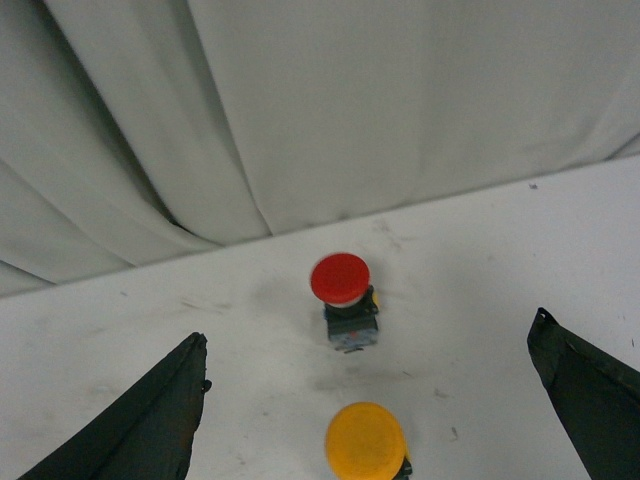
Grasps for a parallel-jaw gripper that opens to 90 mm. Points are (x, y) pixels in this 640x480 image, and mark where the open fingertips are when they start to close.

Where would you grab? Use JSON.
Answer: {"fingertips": [[302, 304], [388, 294]]}

